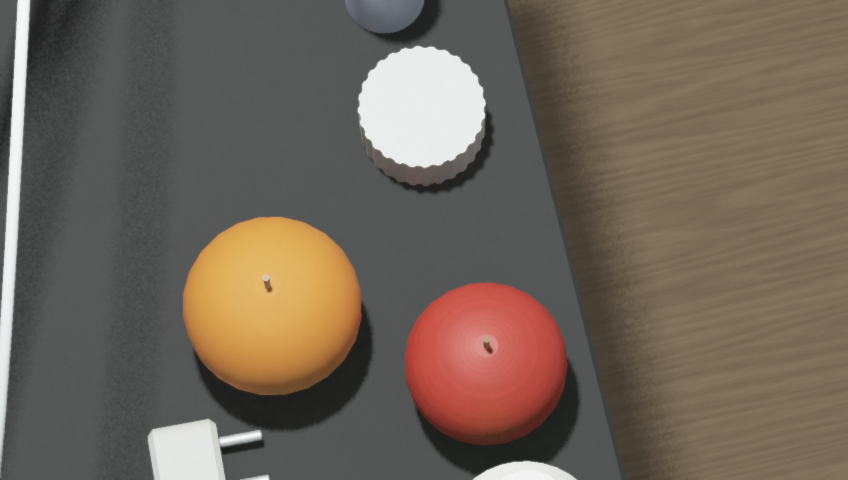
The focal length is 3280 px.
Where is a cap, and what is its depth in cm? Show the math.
Position in the image: (422, 115)
Edge pixels: (421, 47), (421, 183)
Size in pixels = 183 - 47 = 136 px
Physical size ~ 5.7 cm
Distance = focal length * physical size / size in pixels = 3280 * 5.7 / 136 = 137.5 cm
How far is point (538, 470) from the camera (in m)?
1.20
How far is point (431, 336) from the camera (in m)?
1.30
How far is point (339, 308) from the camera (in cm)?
130.7
